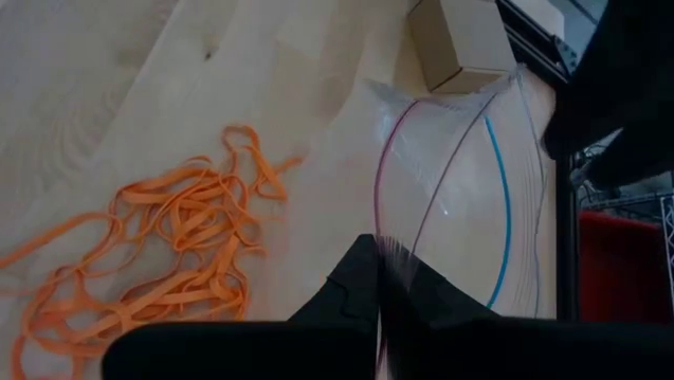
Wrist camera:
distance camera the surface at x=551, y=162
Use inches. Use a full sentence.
Along the camera's viewing axis, the surface at x=551, y=162 is 19.6 in out.
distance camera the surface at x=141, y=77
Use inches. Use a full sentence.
Along the camera's viewing axis, the surface at x=141, y=77 is 10.2 in out.
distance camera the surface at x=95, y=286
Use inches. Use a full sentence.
Along the camera's viewing axis, the surface at x=95, y=286 is 8.6 in out.
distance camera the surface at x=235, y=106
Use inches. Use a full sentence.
Along the camera's viewing axis, the surface at x=235, y=106 is 11.4 in out.
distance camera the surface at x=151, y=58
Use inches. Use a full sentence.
Along the camera's viewing axis, the surface at x=151, y=58 is 10.5 in out.
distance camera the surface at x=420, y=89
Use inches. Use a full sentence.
Along the camera's viewing axis, the surface at x=420, y=89 is 15.8 in out.
